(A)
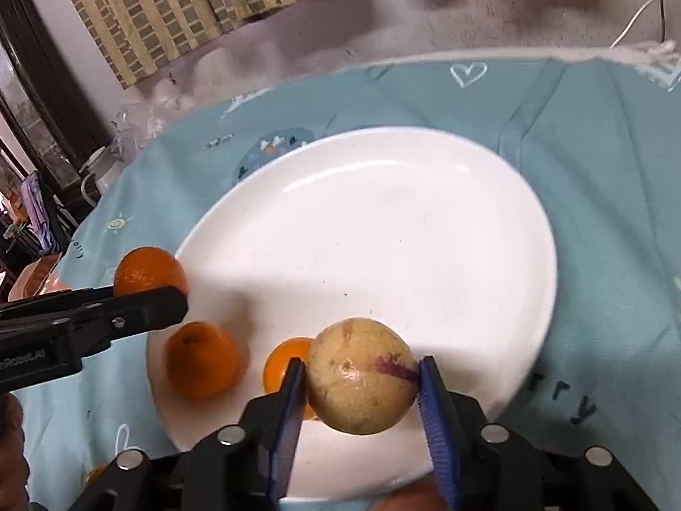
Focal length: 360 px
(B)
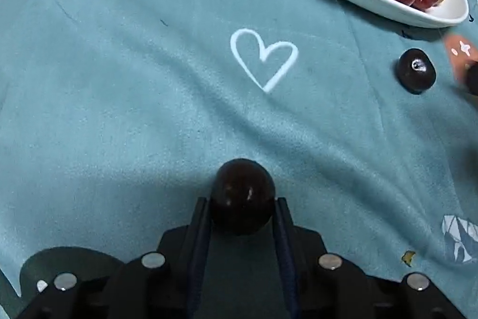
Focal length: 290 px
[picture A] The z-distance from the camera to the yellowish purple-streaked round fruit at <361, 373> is 4.2 inches.
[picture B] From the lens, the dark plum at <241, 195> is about 4.4 inches away.
